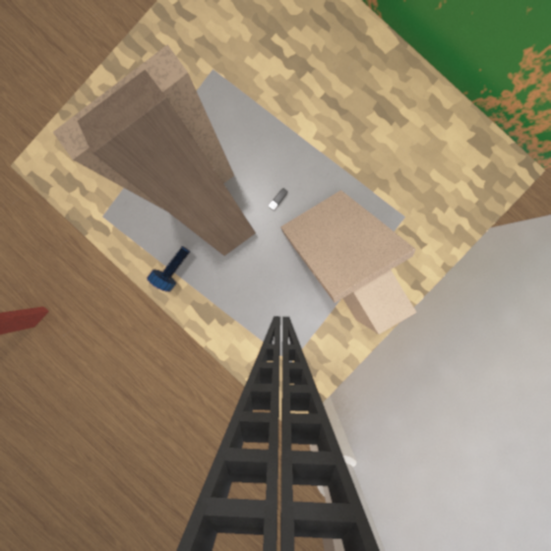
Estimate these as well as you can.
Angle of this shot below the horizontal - 89°
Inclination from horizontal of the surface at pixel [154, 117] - 71°
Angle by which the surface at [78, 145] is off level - 0°
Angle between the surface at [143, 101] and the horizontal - 19°
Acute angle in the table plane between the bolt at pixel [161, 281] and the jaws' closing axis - 53°
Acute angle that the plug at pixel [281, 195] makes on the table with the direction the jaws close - 52°
